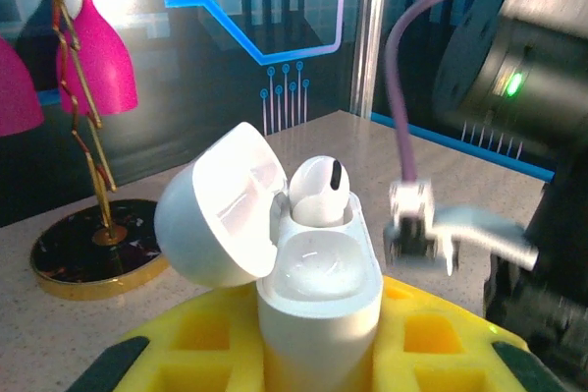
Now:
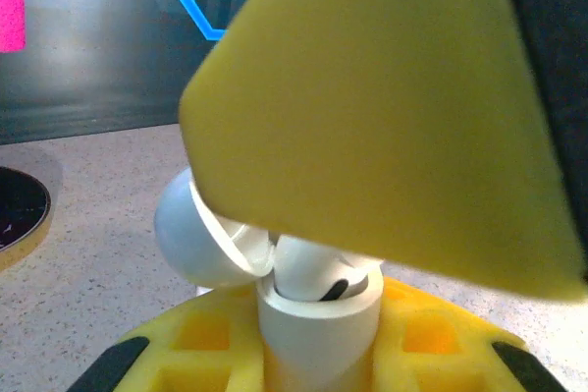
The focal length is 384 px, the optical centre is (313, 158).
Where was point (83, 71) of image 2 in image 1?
[173, 113]
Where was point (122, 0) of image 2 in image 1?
[192, 49]
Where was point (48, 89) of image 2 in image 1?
[150, 134]
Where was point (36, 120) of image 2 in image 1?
[146, 160]
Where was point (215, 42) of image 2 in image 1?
[267, 66]
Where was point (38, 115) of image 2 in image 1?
[146, 155]
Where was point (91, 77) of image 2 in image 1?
[179, 116]
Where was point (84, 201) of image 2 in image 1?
hidden
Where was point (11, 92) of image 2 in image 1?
[126, 142]
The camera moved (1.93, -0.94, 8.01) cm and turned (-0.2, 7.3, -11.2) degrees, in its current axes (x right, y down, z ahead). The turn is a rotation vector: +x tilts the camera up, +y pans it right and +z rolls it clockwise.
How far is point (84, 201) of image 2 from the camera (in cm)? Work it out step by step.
Same point in image 1: hidden, so can't triangulate
Depth ≈ 40.8 cm
